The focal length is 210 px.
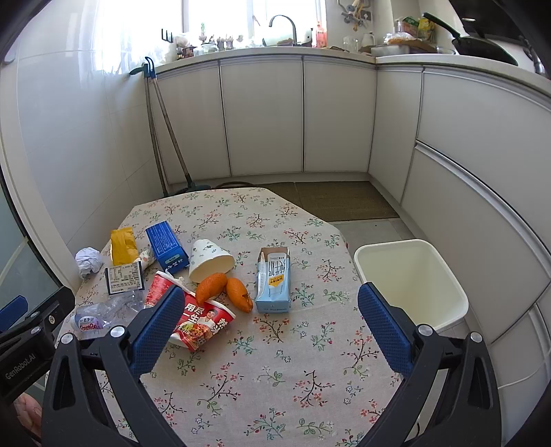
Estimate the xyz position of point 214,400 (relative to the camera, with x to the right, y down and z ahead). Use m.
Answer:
(-0.074, 0.226, 0.202)

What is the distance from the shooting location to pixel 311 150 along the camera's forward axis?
1.079 m

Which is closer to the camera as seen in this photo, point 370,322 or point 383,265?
point 370,322

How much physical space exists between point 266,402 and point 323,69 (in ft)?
3.933

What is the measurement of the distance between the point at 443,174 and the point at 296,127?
0.734 metres

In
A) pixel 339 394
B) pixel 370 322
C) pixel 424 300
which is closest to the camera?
pixel 370 322

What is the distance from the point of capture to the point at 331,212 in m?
0.986

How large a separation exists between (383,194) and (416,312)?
2.652 feet

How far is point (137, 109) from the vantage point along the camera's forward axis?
739 mm

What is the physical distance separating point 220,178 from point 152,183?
392 mm

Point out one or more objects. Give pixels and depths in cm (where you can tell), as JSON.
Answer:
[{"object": "clear plastic bottle", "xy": [100, 315]}, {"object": "crushed red noodle cup", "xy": [196, 320], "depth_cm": 27.5}, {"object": "light-blue milk carton", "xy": [274, 280], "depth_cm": 33.5}, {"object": "white paper cup", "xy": [210, 260], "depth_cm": 35.6}, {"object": "blue box", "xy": [165, 246], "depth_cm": 38.9}, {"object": "cream waste bin", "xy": [410, 280], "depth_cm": 46.0}]

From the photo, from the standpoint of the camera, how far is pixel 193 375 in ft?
0.754

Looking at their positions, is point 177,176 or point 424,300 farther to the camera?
point 177,176

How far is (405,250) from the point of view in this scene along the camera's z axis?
1.394 ft

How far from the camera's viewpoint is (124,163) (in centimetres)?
71.3

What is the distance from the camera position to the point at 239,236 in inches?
18.42

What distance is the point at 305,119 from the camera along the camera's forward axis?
38.39 inches

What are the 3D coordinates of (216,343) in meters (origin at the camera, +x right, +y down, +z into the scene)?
(-0.082, 0.172, 0.274)
